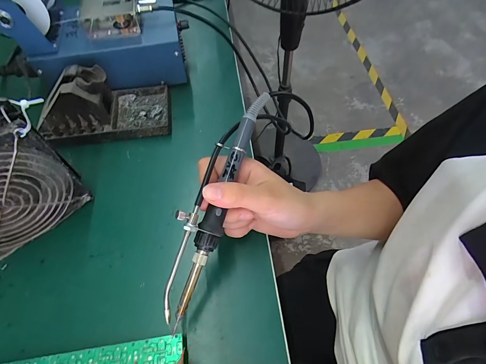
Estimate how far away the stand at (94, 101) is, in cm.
34.5
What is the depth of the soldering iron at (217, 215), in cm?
23.2
